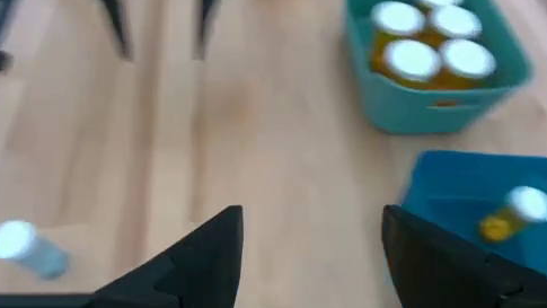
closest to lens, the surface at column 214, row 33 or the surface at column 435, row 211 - the surface at column 435, row 211
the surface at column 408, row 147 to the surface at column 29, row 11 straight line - 0.473m
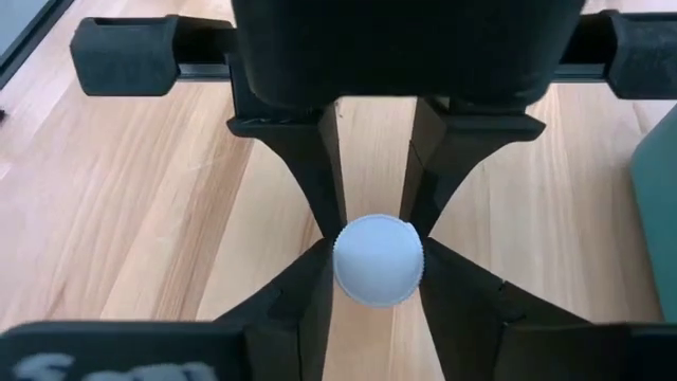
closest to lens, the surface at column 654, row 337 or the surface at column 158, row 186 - the surface at column 654, row 337
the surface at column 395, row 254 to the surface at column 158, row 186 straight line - 0.158m
